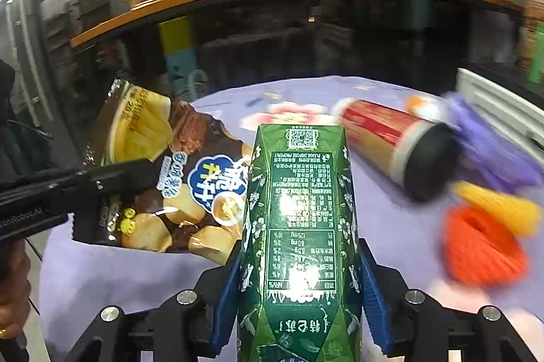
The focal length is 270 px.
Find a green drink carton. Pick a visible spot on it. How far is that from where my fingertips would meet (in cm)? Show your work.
Where the fingertips would meet: pixel (302, 251), depth ~ 12.9 cm
Green drink carton: pixel (300, 223), depth ~ 9.9 cm
Ahead = object depth - fingertip depth = 9.9 - 12.9 = -3.0 cm
Right of the fingertips ~ -0.1 cm
Down from the fingertips ~ -1.9 cm
Total distance = sqrt(ahead**2 + right**2 + down**2) = sqrt((-3.0)**2 + (-0.1)**2 + (-1.9)**2) = 3.6 cm
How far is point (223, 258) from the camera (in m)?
0.147
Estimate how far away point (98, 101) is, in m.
0.588
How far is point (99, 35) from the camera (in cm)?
51.0
